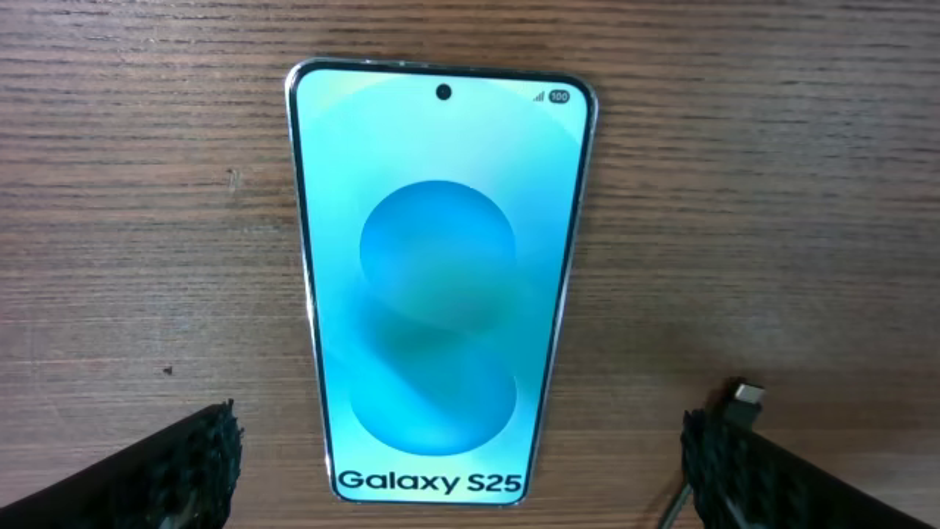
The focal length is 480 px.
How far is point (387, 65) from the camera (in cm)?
10.7
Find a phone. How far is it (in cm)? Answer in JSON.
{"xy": [442, 149], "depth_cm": 11.3}
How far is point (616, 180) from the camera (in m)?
0.127
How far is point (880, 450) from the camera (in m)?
0.181
